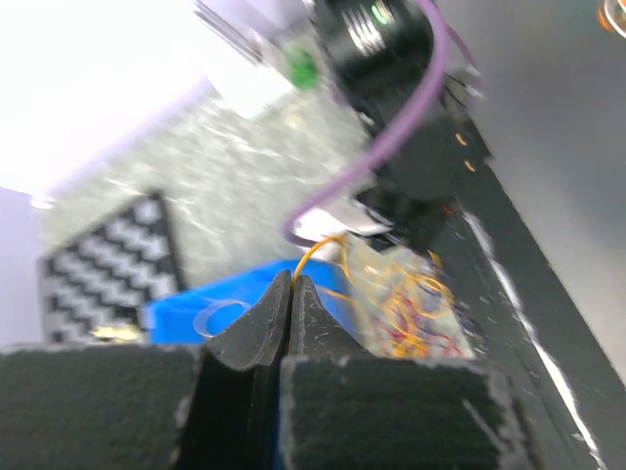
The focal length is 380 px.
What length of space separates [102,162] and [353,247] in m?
0.572

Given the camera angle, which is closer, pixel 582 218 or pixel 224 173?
pixel 582 218

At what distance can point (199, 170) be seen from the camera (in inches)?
26.27

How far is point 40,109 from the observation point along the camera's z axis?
2.134ft

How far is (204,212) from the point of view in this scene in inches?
25.32

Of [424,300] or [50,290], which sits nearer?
[424,300]

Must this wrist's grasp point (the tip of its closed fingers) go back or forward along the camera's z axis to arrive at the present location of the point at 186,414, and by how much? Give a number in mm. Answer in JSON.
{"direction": "back", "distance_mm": 115}

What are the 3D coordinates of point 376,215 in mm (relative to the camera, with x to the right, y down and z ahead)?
(60, -20, 358)

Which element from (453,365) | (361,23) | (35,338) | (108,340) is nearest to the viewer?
(453,365)

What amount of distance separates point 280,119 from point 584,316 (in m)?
0.489

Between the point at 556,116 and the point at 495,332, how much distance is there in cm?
27.0

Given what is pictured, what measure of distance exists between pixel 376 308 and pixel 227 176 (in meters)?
0.329

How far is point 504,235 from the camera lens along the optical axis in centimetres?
45.1

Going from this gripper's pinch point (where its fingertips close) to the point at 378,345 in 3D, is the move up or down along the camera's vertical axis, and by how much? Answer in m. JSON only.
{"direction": "down", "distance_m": 0.120}

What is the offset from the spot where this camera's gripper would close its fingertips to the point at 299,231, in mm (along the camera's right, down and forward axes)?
(-5, -23, 205)

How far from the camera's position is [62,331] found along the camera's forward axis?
69.5cm

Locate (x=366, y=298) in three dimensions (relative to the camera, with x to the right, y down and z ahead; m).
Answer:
(0.072, 0.080, 0.506)

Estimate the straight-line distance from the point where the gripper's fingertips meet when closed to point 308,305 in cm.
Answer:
4.1

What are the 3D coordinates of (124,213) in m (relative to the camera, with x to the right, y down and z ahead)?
(-0.340, -0.043, 0.692)

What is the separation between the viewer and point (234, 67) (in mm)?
542

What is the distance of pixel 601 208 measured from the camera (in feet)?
1.378

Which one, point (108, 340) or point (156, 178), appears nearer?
point (108, 340)

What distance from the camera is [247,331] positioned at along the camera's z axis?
0.295 feet

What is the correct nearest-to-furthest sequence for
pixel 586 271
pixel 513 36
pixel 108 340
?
1. pixel 586 271
2. pixel 513 36
3. pixel 108 340

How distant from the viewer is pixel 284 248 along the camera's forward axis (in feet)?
1.870

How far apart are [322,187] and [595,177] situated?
334 millimetres

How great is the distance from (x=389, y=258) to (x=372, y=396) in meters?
0.483
